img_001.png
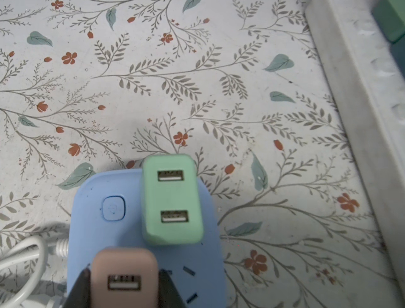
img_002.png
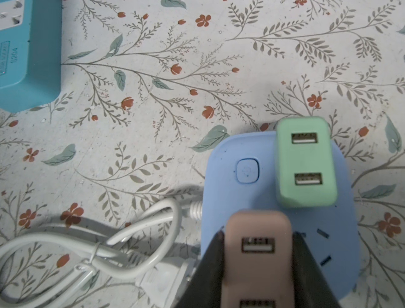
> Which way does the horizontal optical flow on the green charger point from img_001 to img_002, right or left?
right
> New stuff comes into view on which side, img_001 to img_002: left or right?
left
